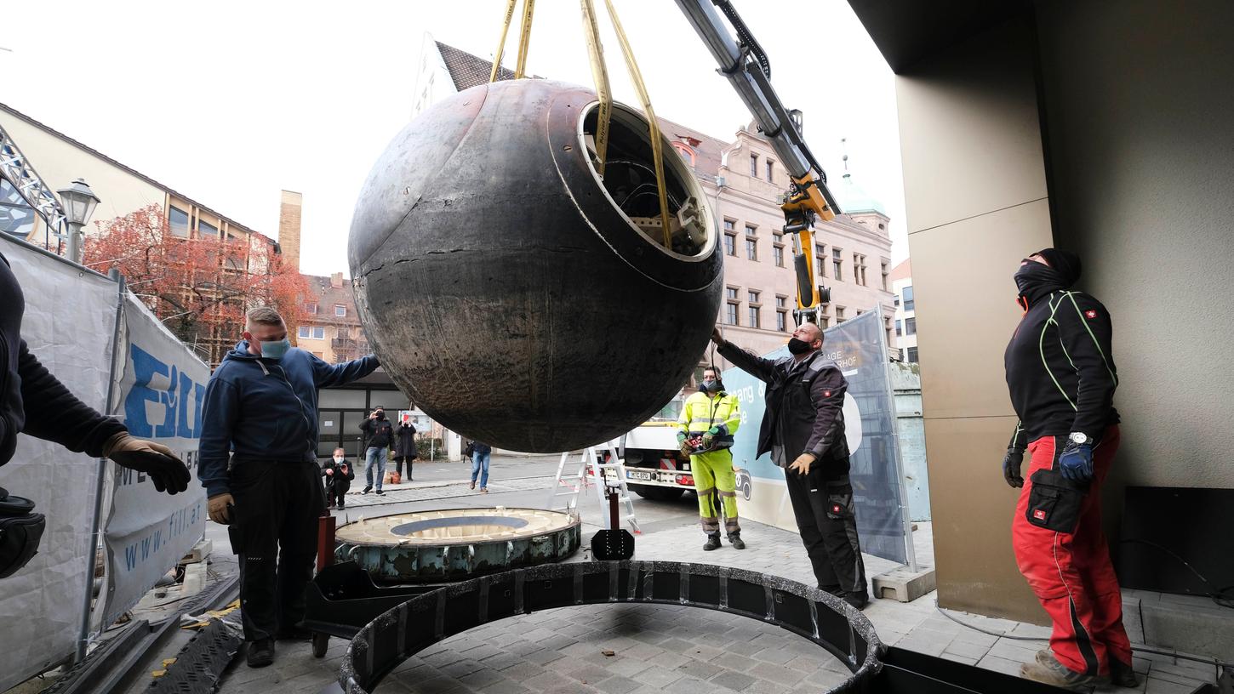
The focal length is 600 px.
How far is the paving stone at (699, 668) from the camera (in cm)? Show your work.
Opposite edges: (680, 665), (717, 673)
Physical size ≈ 19.7 cm
Size in pixels = √((717 - 680)² + (673 - 665)²) = 38 px
Distance from the camera = focal length × physical size / size in pixels = 600 × 19.7 / 38 = 311.1 cm
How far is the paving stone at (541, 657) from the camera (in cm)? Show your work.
Opposite edges: (524, 654), (565, 658)
Physical size ≈ 23.0 cm
Size in pixels = √((565 - 524)² + (658 - 654)²) = 41 px
Distance from the camera = focal length × physical size / size in pixels = 600 × 23.0 / 41 = 336.6 cm
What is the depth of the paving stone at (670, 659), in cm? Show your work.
Opposite edges: (644, 661), (695, 661)
Physical size ≈ 27.6 cm
Size in pixels = 695 - 644 = 51 px
Distance from the camera = focal length × physical size / size in pixels = 600 × 27.6 / 51 = 324.7 cm
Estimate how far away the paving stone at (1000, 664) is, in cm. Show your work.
Opposite edges: (978, 662), (1020, 668)
Physical size ≈ 21.5 cm
Size in pixels = √((1020 - 978)² + (668 - 662)²) = 42 px
Distance from the camera = focal length × physical size / size in pixels = 600 × 21.5 / 42 = 307.1 cm
